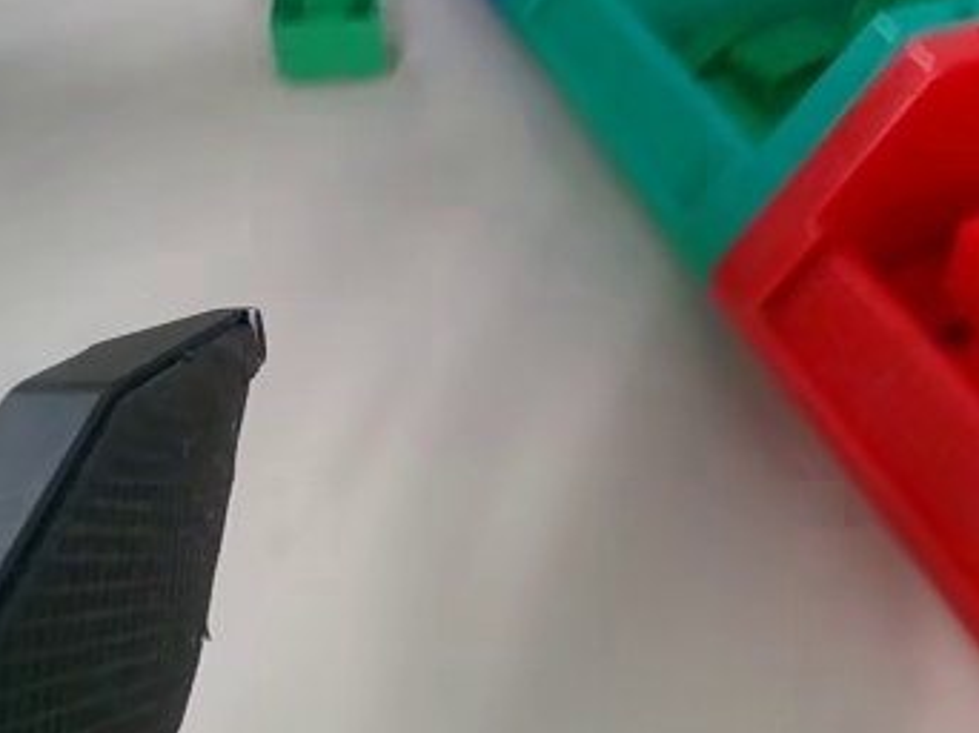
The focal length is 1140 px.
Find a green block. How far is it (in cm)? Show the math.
Position in the image: (324, 10)
Endpoints: (272, 29), (383, 22)
Apparent size = sqrt((383 - 272)^2 + (29 - 22)^2) = 111 px
Physical size ≈ 3.1 cm
Depth = focal length * physical size / apparent size = 1140 * 3.1 / 111 = 31.8 cm
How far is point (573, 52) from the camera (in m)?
0.286
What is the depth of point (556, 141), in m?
0.316
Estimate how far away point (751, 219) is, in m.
0.232
